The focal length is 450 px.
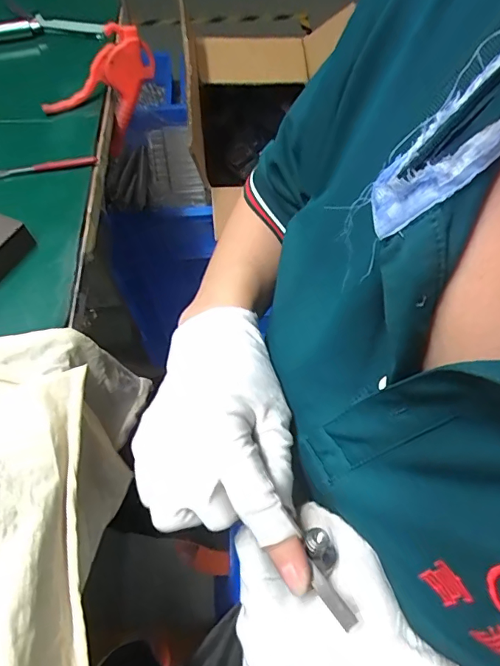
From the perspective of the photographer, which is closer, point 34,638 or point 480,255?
point 480,255

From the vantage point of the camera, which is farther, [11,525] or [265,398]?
[11,525]

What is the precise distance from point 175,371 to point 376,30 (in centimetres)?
20.4

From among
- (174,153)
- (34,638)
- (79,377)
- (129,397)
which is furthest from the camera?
(174,153)

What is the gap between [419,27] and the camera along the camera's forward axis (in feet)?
0.65

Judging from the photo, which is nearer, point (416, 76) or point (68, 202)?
point (416, 76)

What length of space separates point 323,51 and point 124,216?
0.50m

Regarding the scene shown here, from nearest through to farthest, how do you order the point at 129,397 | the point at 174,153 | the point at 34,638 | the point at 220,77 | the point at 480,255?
the point at 480,255, the point at 34,638, the point at 129,397, the point at 220,77, the point at 174,153

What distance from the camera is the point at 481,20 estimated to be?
18.5 centimetres

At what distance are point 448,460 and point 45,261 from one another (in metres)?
0.34

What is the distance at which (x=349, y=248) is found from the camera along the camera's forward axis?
0.21 m

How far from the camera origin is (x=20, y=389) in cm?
31.0

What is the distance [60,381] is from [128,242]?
0.43 metres

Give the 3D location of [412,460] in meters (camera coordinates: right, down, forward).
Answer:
(0.069, 0.054, 0.192)

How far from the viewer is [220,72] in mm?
741

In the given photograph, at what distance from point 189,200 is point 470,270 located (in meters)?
0.72

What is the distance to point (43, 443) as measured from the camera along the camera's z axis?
11.54 inches

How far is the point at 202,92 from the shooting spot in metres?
0.72

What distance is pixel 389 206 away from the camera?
0.18 metres

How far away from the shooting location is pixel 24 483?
278 millimetres

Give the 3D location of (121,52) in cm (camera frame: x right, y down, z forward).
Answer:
(-13.5, -29.4, 47.3)

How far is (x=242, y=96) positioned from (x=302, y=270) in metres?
0.64

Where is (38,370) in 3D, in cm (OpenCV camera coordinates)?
(-15.1, 2.7, 32.2)
